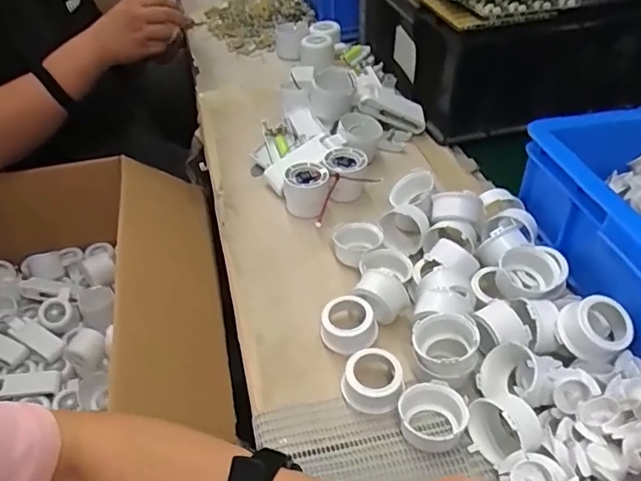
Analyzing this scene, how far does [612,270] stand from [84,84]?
0.928 metres

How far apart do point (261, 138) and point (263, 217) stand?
141 millimetres

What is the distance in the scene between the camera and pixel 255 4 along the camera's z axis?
3.960 feet

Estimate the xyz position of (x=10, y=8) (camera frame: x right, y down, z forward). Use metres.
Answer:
(-0.567, -0.417, 0.963)

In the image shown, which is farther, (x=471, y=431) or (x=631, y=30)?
(x=631, y=30)

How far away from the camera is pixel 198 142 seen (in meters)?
0.886

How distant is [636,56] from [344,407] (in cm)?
66.5

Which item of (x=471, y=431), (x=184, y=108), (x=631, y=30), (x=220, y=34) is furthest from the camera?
(x=184, y=108)

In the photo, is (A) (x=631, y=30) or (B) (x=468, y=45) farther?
(A) (x=631, y=30)

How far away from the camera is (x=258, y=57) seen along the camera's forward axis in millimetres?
1020

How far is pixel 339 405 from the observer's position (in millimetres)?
441

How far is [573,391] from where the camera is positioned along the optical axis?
0.419 metres

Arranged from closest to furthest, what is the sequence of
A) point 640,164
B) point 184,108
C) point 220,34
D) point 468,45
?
point 640,164, point 468,45, point 220,34, point 184,108

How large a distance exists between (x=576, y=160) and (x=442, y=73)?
0.851 feet

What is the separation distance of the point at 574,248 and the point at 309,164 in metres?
0.303

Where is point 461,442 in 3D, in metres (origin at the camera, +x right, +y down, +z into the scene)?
(0.112, 0.163, 0.413)

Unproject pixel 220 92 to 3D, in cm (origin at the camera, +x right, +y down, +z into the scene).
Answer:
(-17.2, -24.5, 90.0)

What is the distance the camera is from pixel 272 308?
1.848 ft

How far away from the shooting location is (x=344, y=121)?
718 mm

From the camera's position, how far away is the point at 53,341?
0.805m

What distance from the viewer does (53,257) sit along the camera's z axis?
3.144 feet

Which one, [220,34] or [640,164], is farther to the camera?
[220,34]

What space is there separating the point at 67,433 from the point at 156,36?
74.3 cm
